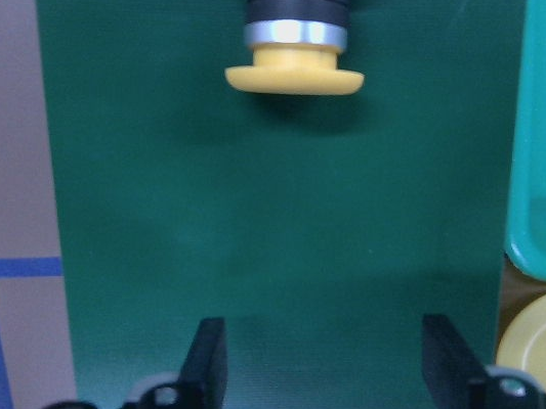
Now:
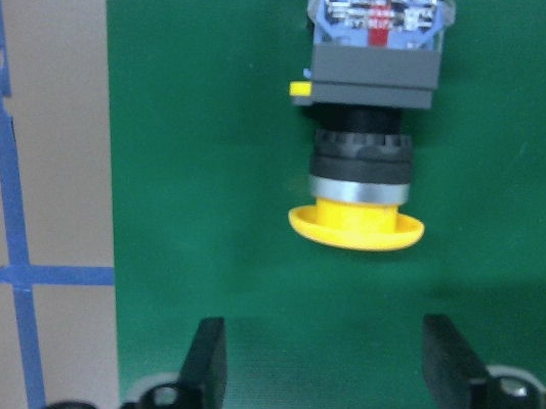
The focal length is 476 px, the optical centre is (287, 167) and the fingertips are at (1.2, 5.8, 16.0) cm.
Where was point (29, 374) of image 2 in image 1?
out of view
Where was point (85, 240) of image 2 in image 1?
[41, 231]
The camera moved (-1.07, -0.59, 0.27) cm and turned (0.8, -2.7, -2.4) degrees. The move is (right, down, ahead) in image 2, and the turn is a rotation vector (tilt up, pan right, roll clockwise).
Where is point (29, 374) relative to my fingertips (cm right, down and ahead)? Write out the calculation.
Same point in image 1: out of view, so can't triangulate
Depth ≈ 24.9 cm
Right of the camera = (x − centre x) × depth ÷ focal length = (29 − 287) × 24.9 ÷ 476 = -13.5 cm
Down from the camera = (y − centre y) × depth ÷ focal length = (374 − 167) × 24.9 ÷ 476 = 10.8 cm
Offset = (right, down, depth) − fingertips = (-13.5, 10.8, 24.9) − (1.2, 5.8, 16.0) = (-14.7, 5.0, 8.9) cm
If I closed now, would that point be between the fingertips? no
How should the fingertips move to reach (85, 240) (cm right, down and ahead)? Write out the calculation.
Same point in image 1: (41, 231)
Lens distortion: small
With the camera's turn undone = (41, 231) rotated by (-0.8, 2.7, 2.4) degrees = (66, 227)
Disparity in x = 66 − 85 = -19 px
Pixels from centre = 66 − 287 = -221 px
Depth = (focal length × move right − pixels from centre × move ahead) ÷ disparity = (476 × (-1.07) − (-221) × 0.27) ÷ (-19) = (-509.32 − (-59.67)) ÷ (-19) = -449.65 ÷ (-19) = 23.7 cm
Right of the camera = (x − centre x) × depth ÷ focal length = (85 − 287) × 23.7 ÷ 476 = -10.1 cm
Down from the camera = (y − centre y) × depth ÷ focal length = (240 − 167) × 23.7 ÷ 476 = 3.6 cm
Offset = (right, down, depth) − fingertips = (-10.1, 3.6, 23.7) − (1.2, 5.8, 16.0) = (-11.3, -2.2, 7.7) cm
If I closed now, would that point be between the fingertips? no
